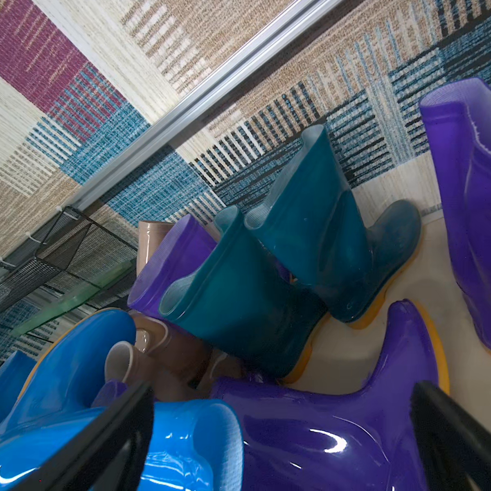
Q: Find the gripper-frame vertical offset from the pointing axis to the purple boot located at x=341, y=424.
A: Down: 8.1 in
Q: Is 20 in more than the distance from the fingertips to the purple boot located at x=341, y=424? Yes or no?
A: Yes
